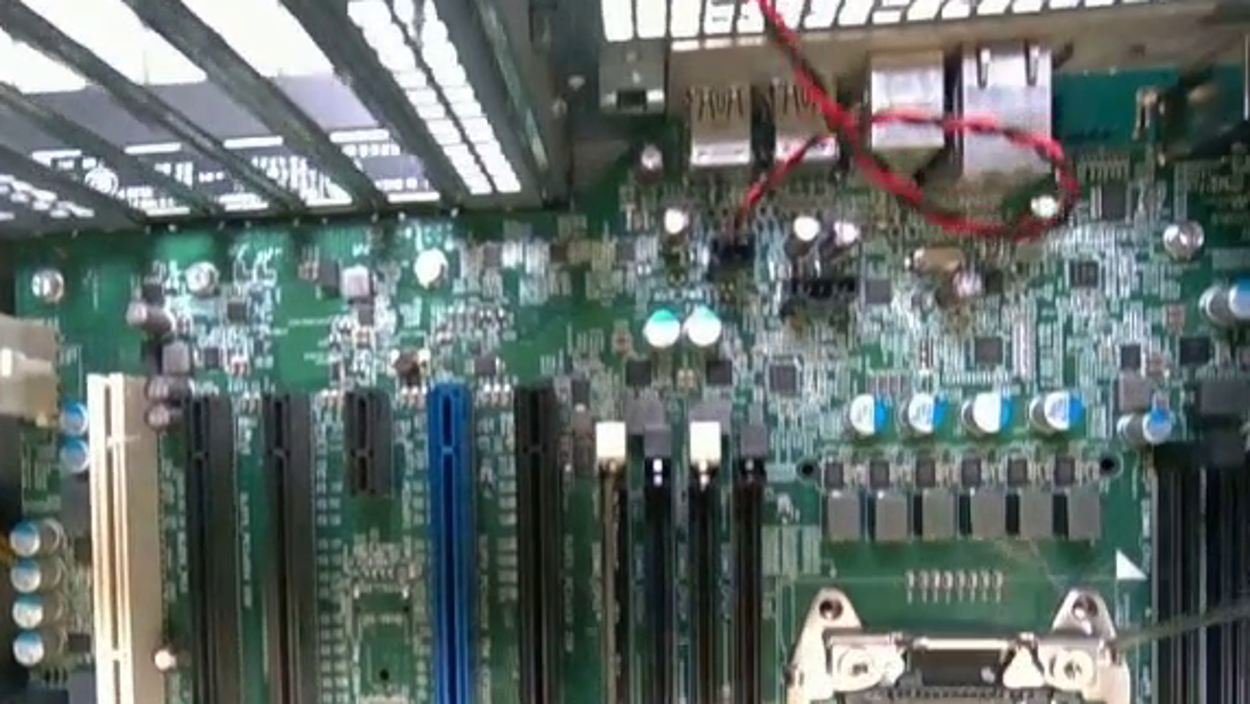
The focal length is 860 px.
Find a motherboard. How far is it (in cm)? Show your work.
Position in the image: (438, 519)
Opposite edges: (16, 542), (1159, 527)
Size in the image = sqrt((1159 - 16)^2 + (542 - 527)^2) = 1143 px
Real size ≈ 27.2 cm
Depth = focal length * real size / size in the image = 860 * 27.2 / 1143 = 20.5 cm
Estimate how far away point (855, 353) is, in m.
0.199
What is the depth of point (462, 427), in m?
0.202
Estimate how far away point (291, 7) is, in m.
0.112
